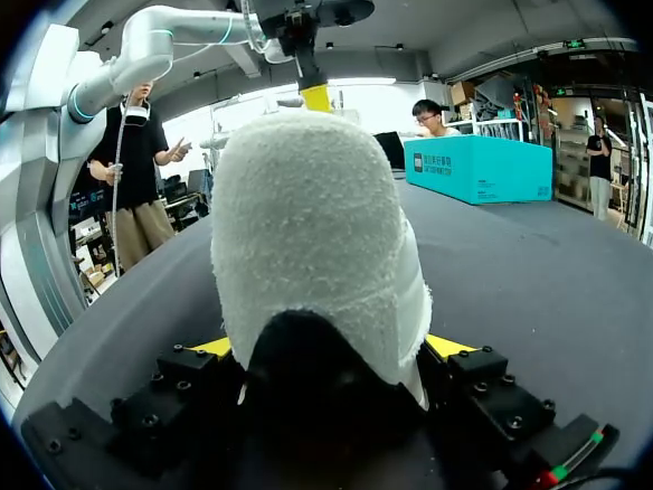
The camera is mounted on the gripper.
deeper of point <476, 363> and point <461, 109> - point <461, 109>
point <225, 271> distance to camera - 6.5 centimeters
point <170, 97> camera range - 368.9 centimeters
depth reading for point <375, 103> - 406.8 centimeters
